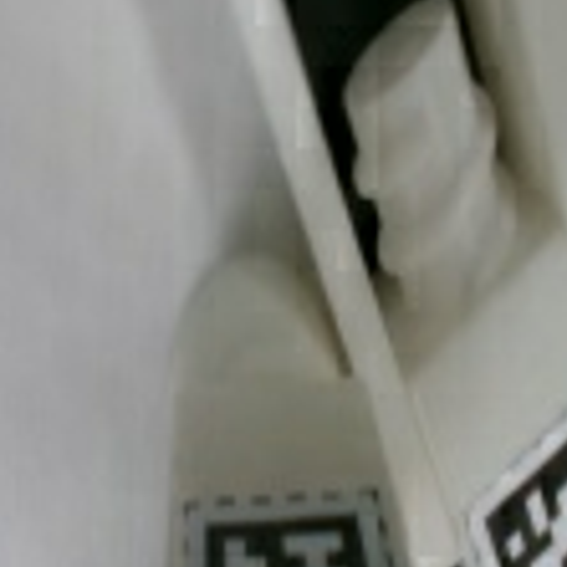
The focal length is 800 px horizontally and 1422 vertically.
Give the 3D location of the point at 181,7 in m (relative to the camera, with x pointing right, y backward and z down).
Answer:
(-0.018, -0.143, -0.027)

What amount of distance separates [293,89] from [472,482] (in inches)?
2.03

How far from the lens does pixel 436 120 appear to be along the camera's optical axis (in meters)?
0.135

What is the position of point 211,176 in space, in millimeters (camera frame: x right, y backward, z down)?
(-13, -150, -11)

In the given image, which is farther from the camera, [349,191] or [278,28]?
[349,191]

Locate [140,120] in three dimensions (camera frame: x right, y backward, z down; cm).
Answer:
(-2.6, -14.6, -1.7)

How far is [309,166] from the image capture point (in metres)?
0.125

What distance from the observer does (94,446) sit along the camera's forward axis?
157 mm

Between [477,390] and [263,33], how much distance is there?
5.1 centimetres

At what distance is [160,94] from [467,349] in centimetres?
6.0

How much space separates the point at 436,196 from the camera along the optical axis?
13.7 cm

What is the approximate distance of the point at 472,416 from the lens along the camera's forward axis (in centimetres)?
13.9

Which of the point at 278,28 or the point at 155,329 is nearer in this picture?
the point at 278,28

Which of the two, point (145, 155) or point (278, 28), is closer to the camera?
point (278, 28)

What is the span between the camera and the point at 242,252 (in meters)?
0.153

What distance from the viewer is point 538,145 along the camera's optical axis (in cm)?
13.3

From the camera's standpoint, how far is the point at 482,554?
5.67 inches

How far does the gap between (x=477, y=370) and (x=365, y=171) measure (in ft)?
0.089

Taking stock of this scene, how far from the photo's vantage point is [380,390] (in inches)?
5.26

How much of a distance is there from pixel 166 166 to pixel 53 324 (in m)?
0.027

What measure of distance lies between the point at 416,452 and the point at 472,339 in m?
0.014
